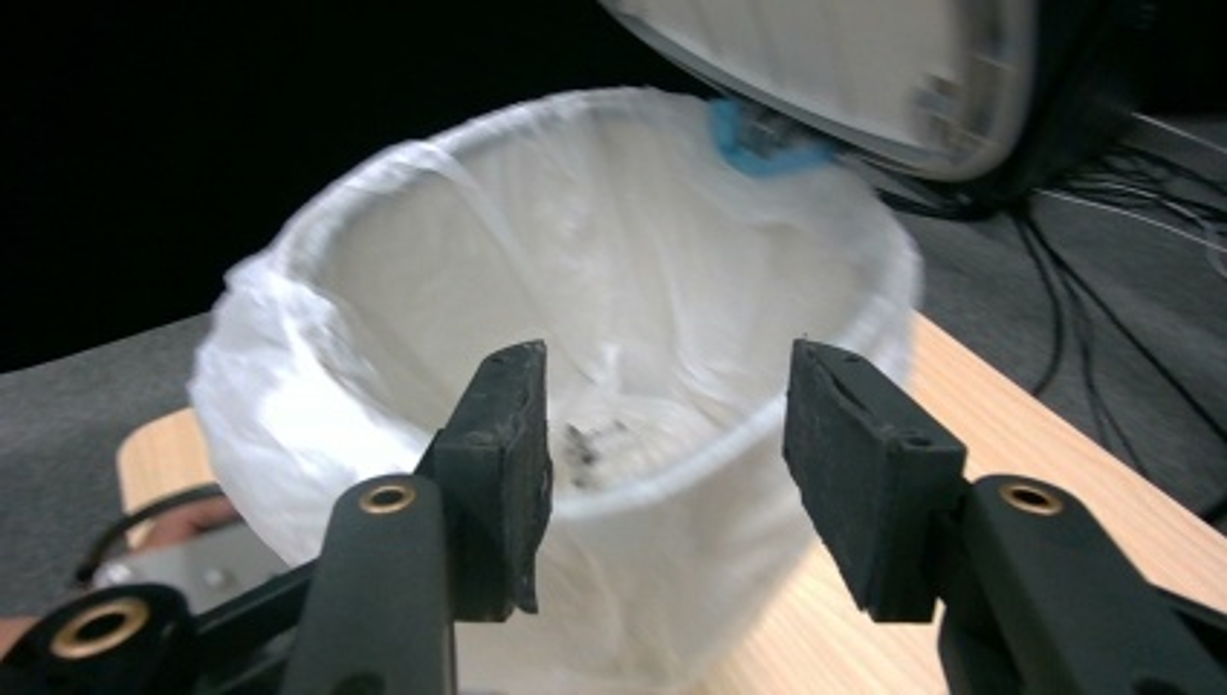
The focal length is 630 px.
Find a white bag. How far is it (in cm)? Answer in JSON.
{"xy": [438, 291], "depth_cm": 30.5}
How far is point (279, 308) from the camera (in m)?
0.199
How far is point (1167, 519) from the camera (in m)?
0.413
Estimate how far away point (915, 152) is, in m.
0.210
